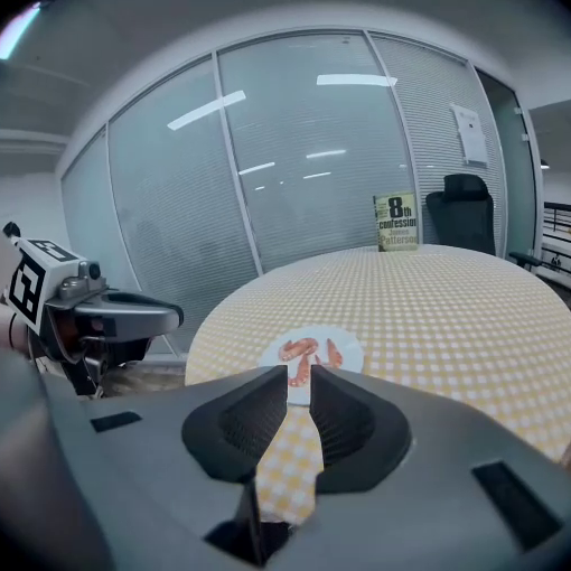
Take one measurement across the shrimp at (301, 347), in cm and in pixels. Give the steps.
Actual size: about 6.3 cm
Edges: (279, 353), (317, 343)
Size in the image = sqrt((317 - 279)^2 + (353 - 343)^2) = 39 px
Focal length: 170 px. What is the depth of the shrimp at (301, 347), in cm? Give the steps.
Distance = focal length * actual size / size in the image = 170 * 6.3 / 39 = 27.5 cm
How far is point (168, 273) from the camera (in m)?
1.082
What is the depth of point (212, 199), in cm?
92.3
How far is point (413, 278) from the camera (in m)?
0.413
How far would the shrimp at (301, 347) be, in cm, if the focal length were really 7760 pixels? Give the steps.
Distance = focal length * actual size / size in the image = 7760 * 6.3 / 39 = 1253.5 cm
